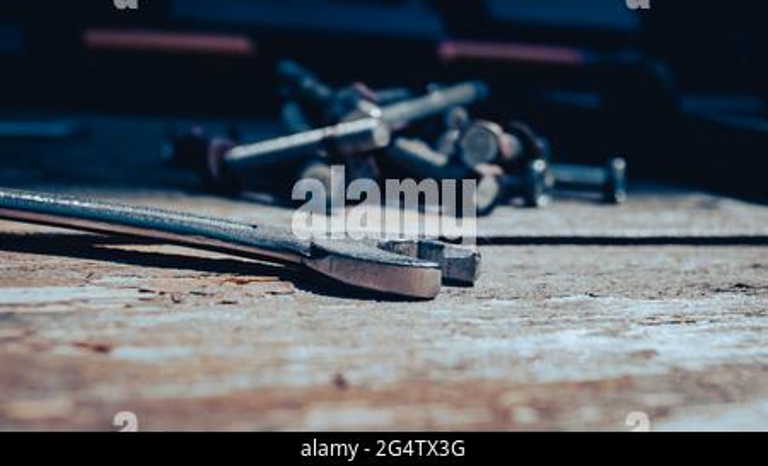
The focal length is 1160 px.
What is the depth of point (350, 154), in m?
0.329
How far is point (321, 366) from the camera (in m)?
0.206
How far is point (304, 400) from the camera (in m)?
0.198
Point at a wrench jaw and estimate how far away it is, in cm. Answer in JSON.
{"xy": [374, 268], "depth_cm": 23.3}
